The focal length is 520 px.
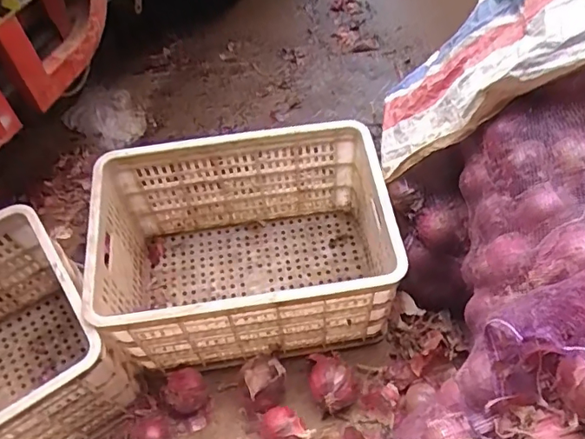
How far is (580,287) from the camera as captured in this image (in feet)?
1.84

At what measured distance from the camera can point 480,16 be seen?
3.081 ft

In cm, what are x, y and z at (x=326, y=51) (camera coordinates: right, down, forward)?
(10.3, -50.3, 156.7)

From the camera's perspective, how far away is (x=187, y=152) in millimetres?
999

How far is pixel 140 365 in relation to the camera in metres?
0.99

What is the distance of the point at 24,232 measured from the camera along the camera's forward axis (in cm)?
95.8

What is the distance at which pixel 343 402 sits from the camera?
0.95 meters

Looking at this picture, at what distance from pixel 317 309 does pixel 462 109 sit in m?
0.41

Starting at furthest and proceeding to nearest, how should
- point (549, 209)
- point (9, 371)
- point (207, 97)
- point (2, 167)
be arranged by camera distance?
1. point (207, 97)
2. point (2, 167)
3. point (9, 371)
4. point (549, 209)

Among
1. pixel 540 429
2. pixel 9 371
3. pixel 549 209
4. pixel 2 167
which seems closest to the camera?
pixel 540 429

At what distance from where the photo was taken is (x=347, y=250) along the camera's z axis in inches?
45.31

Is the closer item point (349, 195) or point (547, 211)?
point (547, 211)

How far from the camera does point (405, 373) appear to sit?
993 millimetres

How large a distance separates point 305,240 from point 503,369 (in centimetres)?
59.1

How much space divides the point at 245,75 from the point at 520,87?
35.63 inches

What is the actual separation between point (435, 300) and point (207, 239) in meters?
0.52

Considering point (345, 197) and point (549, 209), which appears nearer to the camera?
point (549, 209)

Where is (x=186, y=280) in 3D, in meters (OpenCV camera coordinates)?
(-0.232, 0.133, 1.136)

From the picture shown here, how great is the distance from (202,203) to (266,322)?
364mm

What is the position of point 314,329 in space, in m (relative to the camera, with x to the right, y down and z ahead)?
(0.042, 0.207, 0.970)

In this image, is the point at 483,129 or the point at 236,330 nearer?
the point at 483,129

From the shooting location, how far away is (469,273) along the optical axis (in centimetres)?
80.3

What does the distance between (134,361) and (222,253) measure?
30.4 centimetres
